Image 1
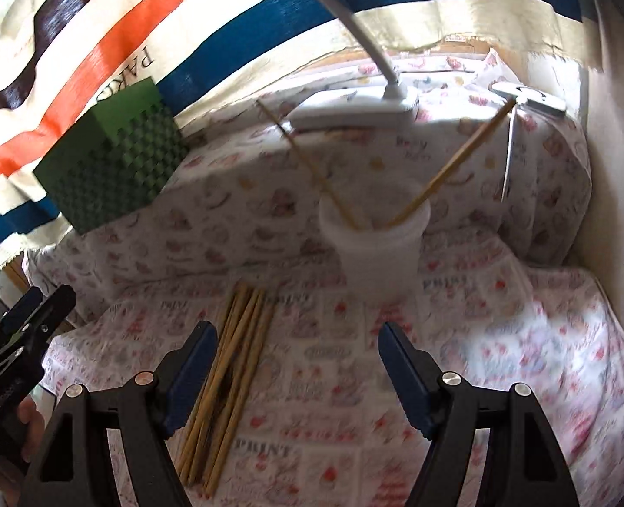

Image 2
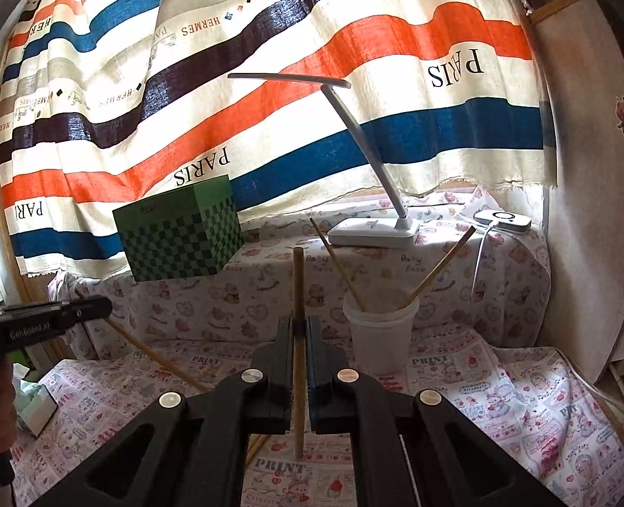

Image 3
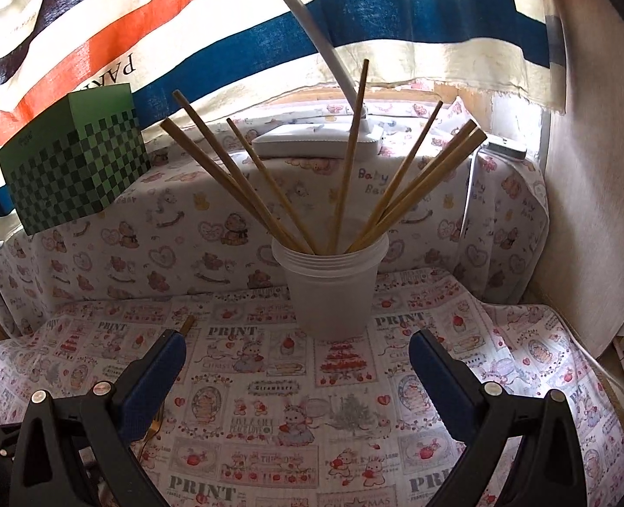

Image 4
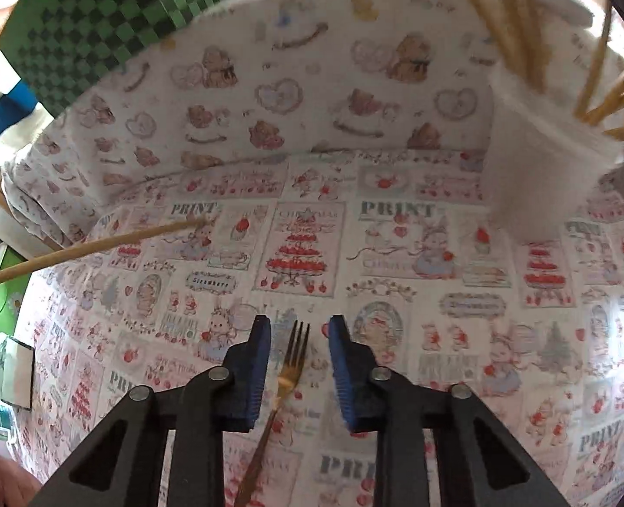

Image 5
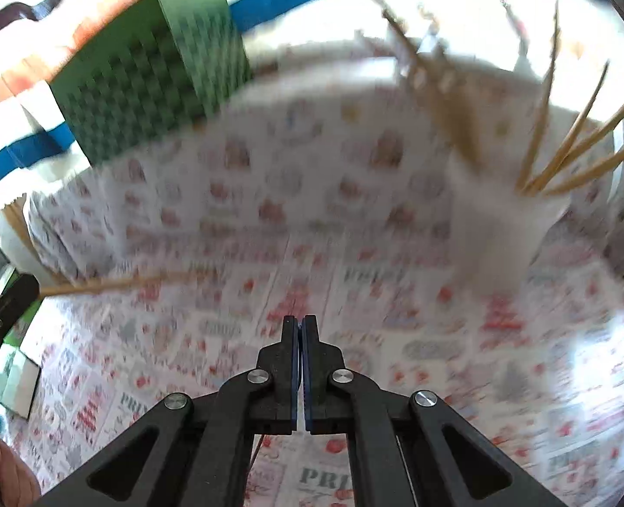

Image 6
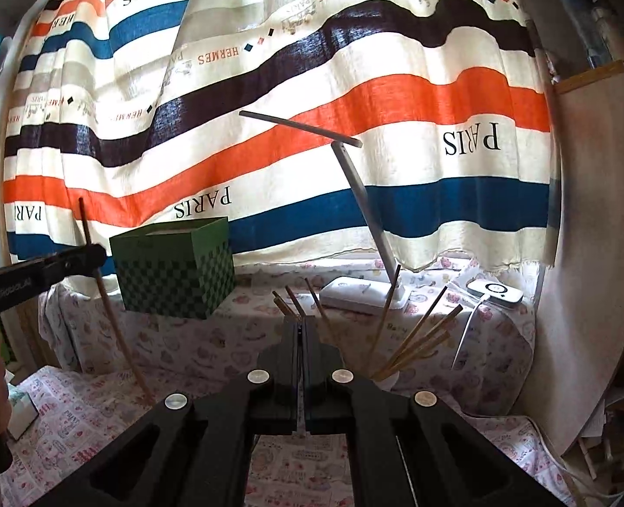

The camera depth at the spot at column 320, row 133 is 352 millimetres.
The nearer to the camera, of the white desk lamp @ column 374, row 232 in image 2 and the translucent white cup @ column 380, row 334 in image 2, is the translucent white cup.
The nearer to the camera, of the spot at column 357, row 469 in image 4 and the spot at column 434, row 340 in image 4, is the spot at column 357, row 469 in image 4.
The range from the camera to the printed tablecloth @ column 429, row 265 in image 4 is 153 millimetres.
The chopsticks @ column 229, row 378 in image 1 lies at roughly 239 millimetres from the camera.
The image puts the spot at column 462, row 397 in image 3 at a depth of 62 millimetres.
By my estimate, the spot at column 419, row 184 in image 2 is 313 millimetres from the camera.
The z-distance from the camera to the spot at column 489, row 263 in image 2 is 344 millimetres.
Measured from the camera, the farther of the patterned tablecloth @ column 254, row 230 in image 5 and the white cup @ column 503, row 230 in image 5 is the patterned tablecloth.
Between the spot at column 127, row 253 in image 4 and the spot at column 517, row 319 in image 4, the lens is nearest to the spot at column 517, row 319 in image 4.
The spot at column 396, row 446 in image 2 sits 47 millimetres from the camera.
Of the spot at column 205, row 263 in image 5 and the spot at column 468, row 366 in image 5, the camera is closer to the spot at column 468, row 366 in image 5.
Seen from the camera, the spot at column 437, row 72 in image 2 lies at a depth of 293 millimetres.
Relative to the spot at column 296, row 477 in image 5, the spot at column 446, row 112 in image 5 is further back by 43 millimetres.
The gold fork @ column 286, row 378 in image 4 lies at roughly 136 millimetres from the camera.
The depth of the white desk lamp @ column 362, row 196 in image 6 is 354 millimetres.
